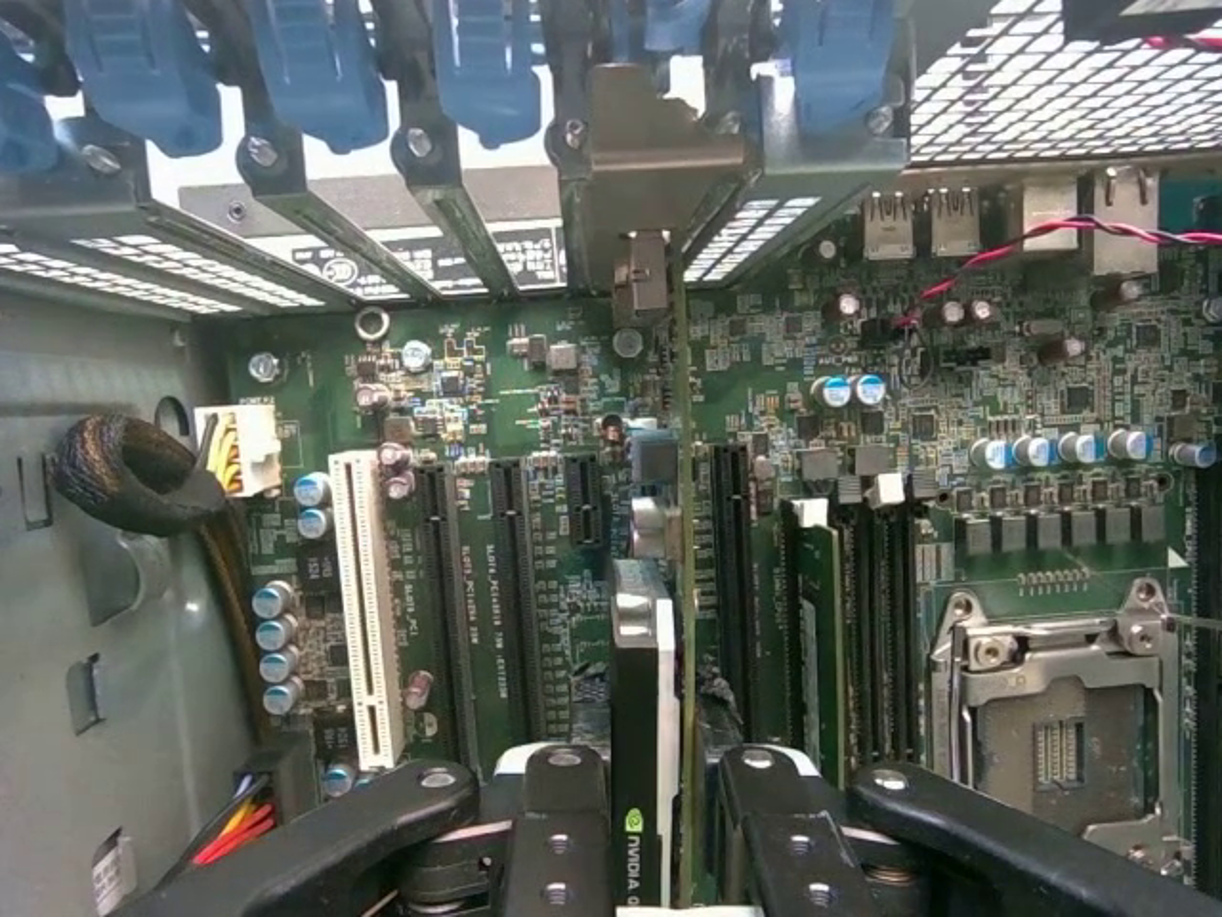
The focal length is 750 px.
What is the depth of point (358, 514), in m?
0.199
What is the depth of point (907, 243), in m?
0.194
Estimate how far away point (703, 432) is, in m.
0.211
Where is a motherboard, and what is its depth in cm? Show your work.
Position in the image: (944, 511)
Opposite edges: (283, 476), (1194, 562)
Size in the image = sqrt((1194 - 283)^2 + (562 - 476)^2) = 915 px
Actual size: about 26.4 cm
Depth = focal length * actual size / size in the image = 750 * 26.4 / 915 = 21.6 cm
